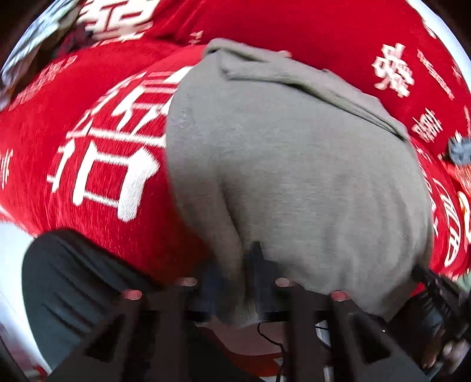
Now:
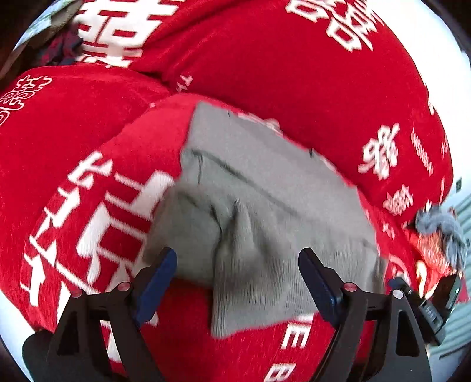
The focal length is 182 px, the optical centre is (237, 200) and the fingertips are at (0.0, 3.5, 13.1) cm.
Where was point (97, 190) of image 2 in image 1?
[133, 84]
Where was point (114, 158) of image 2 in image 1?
[145, 72]
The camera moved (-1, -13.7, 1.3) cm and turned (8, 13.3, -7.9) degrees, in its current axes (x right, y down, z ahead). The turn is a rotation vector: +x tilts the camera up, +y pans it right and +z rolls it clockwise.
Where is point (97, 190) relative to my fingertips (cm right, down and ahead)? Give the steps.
In image 1: (133, 84)
Lens distortion: too large to triangulate
Depth ~ 14.5 cm
Right of the camera ~ -14.2 cm
Down from the camera ~ -1.1 cm
Offset = (right, down, depth) - fingertips = (-14.2, -1.1, 14.5) - (0.0, 3.5, 13.1) = (-14.2, -4.6, 1.4) cm
If I closed now, would that point be between the fingertips? no
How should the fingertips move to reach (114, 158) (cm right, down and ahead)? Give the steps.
In image 1: (145, 72)
Lens distortion: too large to triangulate
Depth ~ 17.8 cm
Right of the camera ~ -14.7 cm
Down from the camera ~ -5.1 cm
Offset = (right, down, depth) - fingertips = (-14.7, -5.1, 17.8) - (0.0, 3.5, 13.1) = (-14.7, -8.6, 4.7) cm
If I closed now, would that point be between the fingertips? no
